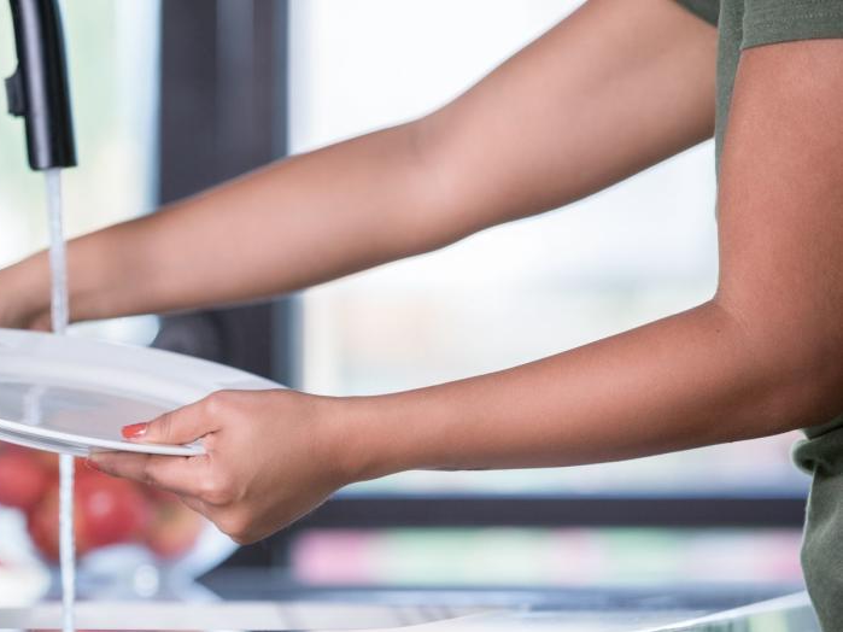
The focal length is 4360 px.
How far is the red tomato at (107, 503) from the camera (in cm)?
302.2
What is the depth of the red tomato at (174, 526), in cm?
302.6
